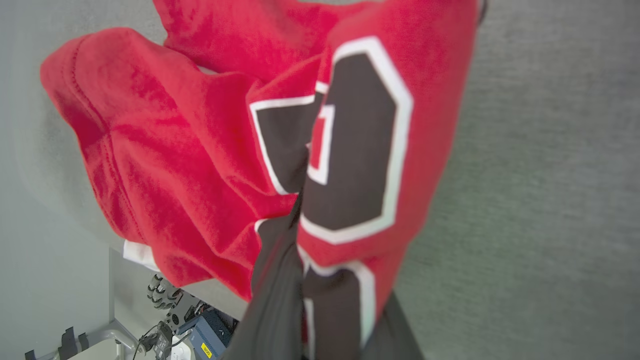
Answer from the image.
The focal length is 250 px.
What is the direct line distance between point (94, 222) and point (539, 106)? Give it in cm.
38.1
what is distance between point (416, 298) and point (470, 249)
Give it in cm.
3.7
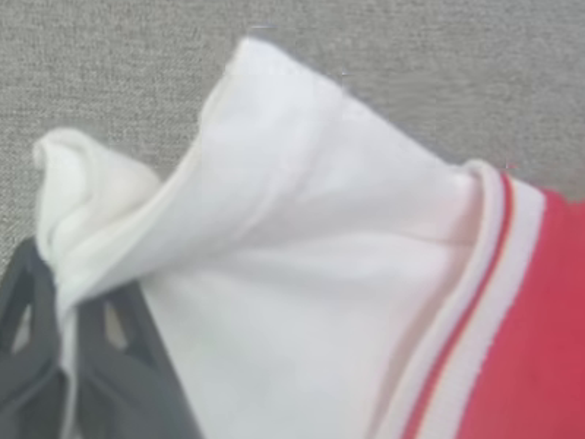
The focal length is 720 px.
What is the direct line distance between point (486, 78) and point (560, 5)? Give it in cm.
5.2
what is distance between point (550, 38) and point (111, 125)
Give it in cm.
15.1
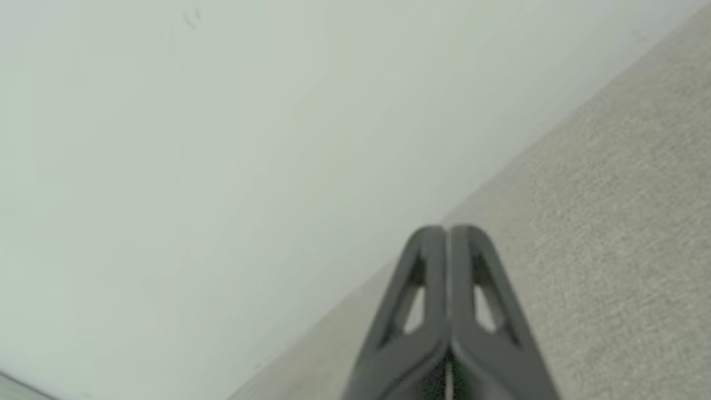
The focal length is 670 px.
What is the direct line distance between point (86, 118) and point (370, 209)? Give it in cm.
30.8
what is distance between point (698, 351) and point (243, 191)
Give it in cm.
57.4
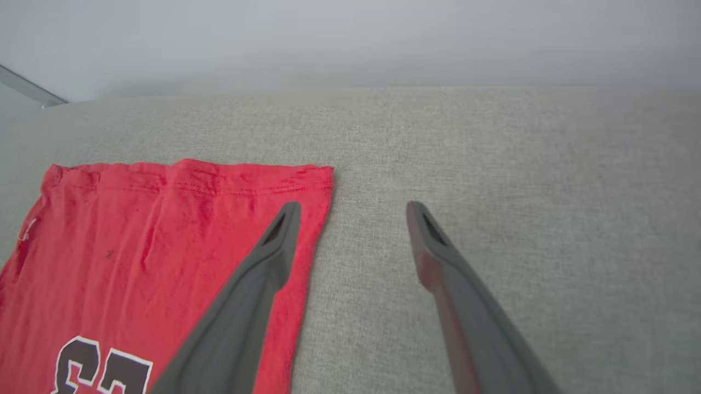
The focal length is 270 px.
What is the direct line distance between point (302, 366) and point (538, 53)? Give it in cm.
40.4
what is distance between point (526, 104) and point (581, 141)
Give it in cm.
4.9
